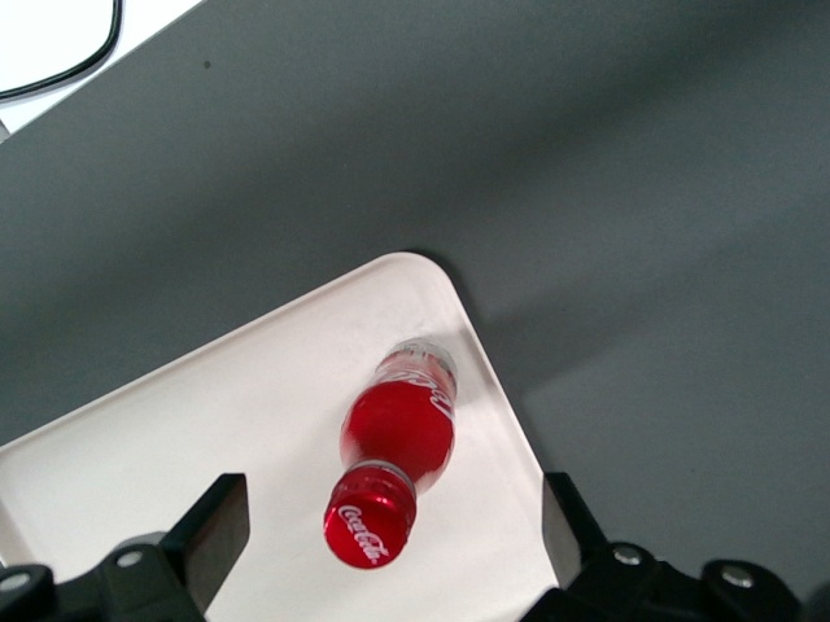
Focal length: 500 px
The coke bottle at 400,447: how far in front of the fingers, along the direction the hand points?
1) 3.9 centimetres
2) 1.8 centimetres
1
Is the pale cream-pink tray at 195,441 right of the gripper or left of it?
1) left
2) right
1
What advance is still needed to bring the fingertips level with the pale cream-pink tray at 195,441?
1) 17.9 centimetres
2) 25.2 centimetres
1
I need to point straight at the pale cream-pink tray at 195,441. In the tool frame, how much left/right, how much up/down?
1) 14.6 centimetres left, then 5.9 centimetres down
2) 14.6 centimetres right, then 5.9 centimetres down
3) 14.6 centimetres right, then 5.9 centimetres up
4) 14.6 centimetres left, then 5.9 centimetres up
1
